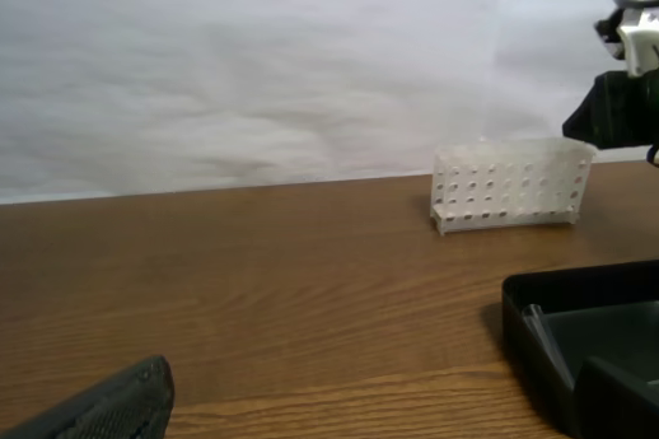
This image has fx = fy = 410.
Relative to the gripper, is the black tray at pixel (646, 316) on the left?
no
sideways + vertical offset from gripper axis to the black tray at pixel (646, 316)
right: 9.5 in, down: 6.2 in
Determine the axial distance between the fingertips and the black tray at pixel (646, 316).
~9.1 in
